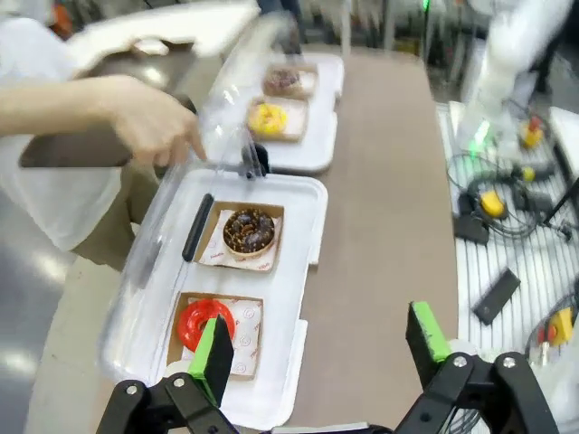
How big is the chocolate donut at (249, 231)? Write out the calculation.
True size: about 9.0 cm
Edge pixels: (223, 230), (274, 230)
Size in the image = 274 - 223 = 51 px
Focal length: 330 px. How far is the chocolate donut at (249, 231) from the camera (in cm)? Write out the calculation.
Distance = focal length * true size / size in the image = 330 * 9.0 / 51 = 58.2 cm
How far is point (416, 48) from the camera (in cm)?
224.2
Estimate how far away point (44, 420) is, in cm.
108.1
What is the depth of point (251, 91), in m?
0.560
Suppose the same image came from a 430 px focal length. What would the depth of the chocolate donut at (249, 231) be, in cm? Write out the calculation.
Distance = focal length * true size / size in the image = 430 * 9.0 / 51 = 75.9 cm
